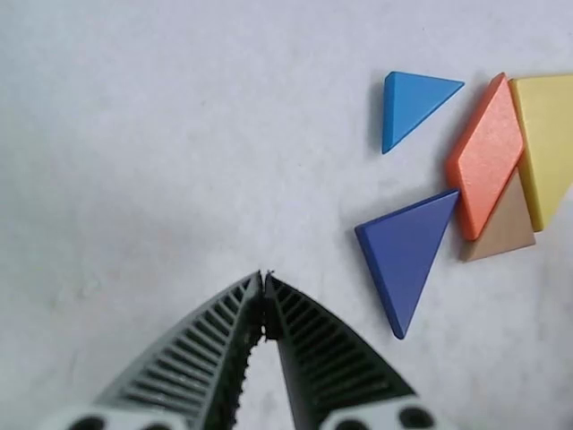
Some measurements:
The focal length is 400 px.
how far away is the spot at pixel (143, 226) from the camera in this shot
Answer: approximately 15.1 centimeters
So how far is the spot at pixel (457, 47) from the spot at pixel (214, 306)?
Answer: approximately 15.6 centimeters
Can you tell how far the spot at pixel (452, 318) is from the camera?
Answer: approximately 16.9 centimeters
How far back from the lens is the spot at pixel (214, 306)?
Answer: approximately 10.8 centimeters
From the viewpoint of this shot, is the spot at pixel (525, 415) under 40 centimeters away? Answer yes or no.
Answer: yes
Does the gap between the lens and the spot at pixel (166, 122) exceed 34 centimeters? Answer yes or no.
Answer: no
